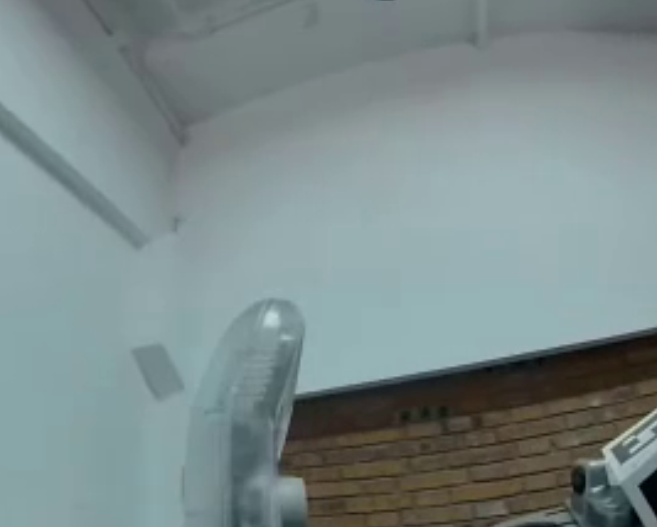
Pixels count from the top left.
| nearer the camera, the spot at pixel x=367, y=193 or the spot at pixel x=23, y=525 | the spot at pixel x=23, y=525 |
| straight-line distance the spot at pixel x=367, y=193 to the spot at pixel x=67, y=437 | 5.0 feet |
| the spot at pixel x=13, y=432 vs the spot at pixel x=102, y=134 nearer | the spot at pixel x=13, y=432 |
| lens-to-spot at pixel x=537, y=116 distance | 6.1 feet |
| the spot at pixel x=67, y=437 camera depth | 2.7 feet |
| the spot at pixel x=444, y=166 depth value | 5.8 feet |
